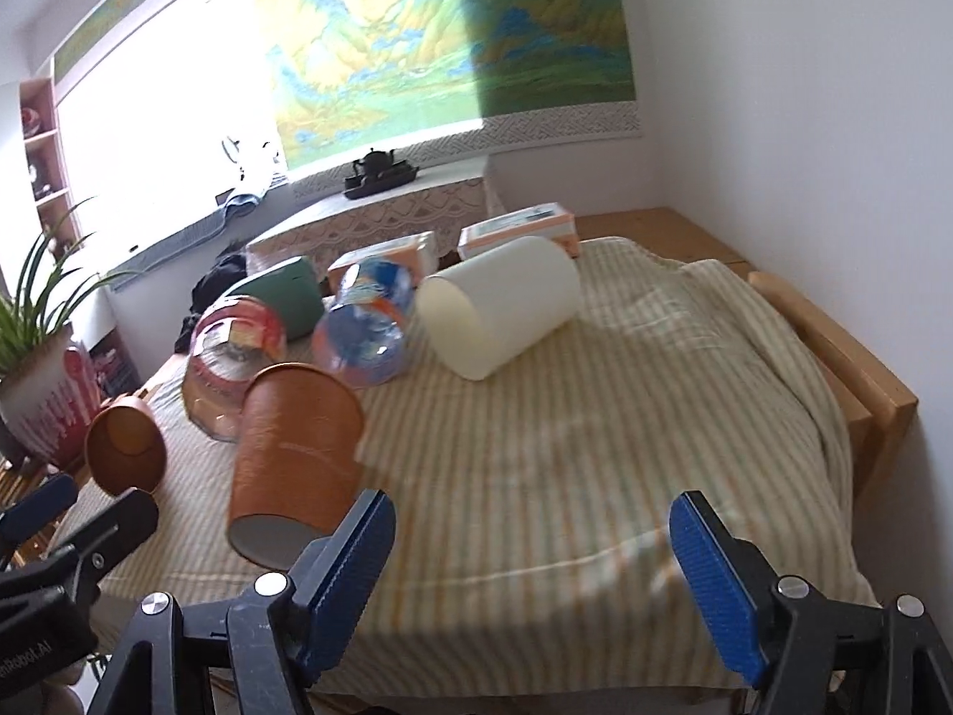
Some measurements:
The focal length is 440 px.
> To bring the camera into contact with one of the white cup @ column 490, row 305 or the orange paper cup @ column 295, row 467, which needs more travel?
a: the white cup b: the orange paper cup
a: the white cup
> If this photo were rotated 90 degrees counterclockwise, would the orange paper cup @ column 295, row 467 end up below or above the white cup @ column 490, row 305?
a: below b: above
a: below
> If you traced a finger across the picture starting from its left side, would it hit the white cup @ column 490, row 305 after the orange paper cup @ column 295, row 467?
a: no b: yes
b: yes
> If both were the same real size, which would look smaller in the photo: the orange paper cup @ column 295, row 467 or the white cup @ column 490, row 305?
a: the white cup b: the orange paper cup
a: the white cup
